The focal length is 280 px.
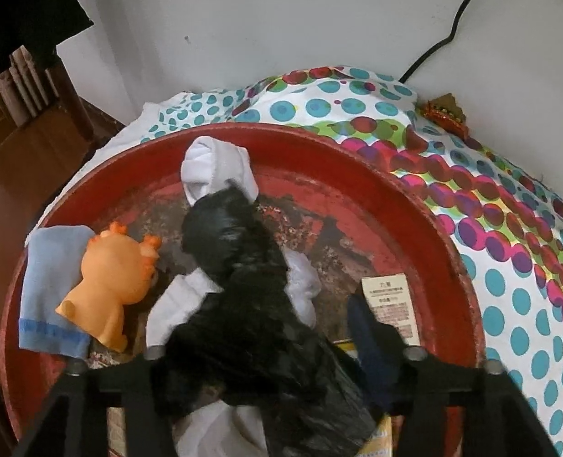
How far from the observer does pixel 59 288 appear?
14.2cm

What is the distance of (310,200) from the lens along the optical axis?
0.730ft

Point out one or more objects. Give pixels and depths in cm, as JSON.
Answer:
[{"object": "printed card", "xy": [389, 303], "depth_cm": 14.6}, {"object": "black plastic bag", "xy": [253, 301], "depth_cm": 10.6}, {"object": "orange toy animal", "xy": [114, 274], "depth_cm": 14.5}, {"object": "rolled white sock", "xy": [216, 171], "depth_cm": 18.4}, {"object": "folded blue cloth", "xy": [48, 283], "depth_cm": 13.5}, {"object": "round red tray", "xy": [421, 219], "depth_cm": 17.1}]

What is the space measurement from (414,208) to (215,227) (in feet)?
0.423

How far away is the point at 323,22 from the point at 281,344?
0.380 m

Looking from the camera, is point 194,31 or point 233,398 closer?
point 233,398

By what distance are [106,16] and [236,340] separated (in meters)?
1.008

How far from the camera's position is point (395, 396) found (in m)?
0.068

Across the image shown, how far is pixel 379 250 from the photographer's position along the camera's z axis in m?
0.197

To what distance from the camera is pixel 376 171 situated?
191 mm

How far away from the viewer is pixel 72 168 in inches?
44.56

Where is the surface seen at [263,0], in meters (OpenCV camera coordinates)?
(-0.028, -0.340, 0.316)

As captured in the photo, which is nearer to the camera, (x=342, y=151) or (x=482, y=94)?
(x=342, y=151)

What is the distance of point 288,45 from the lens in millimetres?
360

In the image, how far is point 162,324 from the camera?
136 millimetres

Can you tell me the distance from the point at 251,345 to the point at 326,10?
0.383m

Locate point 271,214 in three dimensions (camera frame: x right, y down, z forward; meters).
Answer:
(-0.008, -0.010, 0.216)

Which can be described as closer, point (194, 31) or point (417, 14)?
point (417, 14)
